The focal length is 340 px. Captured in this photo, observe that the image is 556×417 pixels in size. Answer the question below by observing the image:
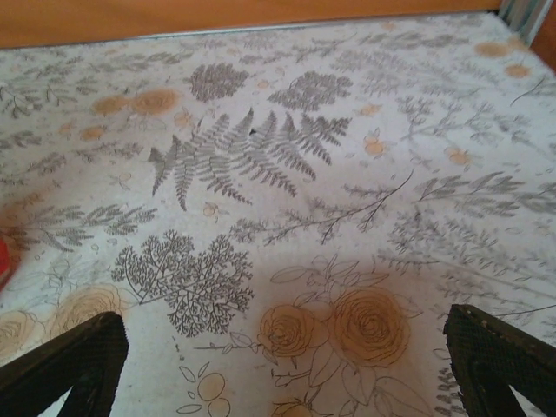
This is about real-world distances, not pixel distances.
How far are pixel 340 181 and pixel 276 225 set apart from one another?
5.5 cm

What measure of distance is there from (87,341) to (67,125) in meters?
0.27

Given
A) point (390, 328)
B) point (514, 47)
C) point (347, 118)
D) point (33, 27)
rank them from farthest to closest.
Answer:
1. point (33, 27)
2. point (514, 47)
3. point (347, 118)
4. point (390, 328)

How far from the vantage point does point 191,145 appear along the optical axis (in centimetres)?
25.7

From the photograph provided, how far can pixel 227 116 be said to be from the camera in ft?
0.91

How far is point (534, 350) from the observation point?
0.213ft

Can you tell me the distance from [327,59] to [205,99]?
0.408ft

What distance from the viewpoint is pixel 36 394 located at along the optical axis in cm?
6.3

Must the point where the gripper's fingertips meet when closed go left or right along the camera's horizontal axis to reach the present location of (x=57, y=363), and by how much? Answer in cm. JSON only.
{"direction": "left", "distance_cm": 4.7}

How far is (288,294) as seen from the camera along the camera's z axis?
0.18 metres

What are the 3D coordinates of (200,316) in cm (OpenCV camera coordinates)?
(-4.1, 5.4, 17.5)

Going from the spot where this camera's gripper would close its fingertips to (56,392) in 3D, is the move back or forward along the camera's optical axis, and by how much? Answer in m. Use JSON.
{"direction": "back", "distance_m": 0.028}

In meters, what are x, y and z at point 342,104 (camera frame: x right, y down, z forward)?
(0.052, -0.088, 0.279)

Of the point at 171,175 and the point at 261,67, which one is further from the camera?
the point at 261,67

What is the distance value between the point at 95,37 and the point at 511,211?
47.9cm

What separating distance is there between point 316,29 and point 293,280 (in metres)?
0.30

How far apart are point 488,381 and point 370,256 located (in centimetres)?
11.1

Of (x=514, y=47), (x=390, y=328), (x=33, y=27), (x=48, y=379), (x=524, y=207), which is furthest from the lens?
(x=33, y=27)

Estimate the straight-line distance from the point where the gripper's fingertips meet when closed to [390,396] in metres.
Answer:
0.09

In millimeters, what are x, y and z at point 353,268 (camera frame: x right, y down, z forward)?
(41, 31, 187)

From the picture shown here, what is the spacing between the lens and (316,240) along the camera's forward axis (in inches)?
7.86

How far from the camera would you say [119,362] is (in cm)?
9.2

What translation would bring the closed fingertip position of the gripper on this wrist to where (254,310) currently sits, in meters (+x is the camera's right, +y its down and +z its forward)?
(-0.015, 0.019, 0.079)

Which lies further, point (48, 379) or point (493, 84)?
point (493, 84)

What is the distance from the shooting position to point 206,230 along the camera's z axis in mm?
208

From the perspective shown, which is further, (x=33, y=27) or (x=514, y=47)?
(x=33, y=27)

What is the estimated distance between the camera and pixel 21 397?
0.06m
